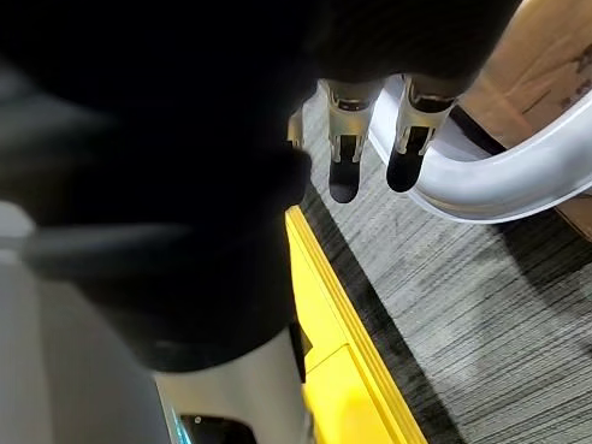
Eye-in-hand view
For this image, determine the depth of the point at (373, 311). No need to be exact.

approximately 737 millimetres

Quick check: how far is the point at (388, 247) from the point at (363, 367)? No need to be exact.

approximately 269 millimetres

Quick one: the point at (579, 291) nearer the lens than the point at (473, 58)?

no

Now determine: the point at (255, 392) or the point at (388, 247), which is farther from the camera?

the point at (388, 247)

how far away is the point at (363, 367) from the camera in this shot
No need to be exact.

approximately 543 millimetres

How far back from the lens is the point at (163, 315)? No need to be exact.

approximately 67 millimetres

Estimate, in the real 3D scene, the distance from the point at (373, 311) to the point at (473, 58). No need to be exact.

approximately 714 millimetres

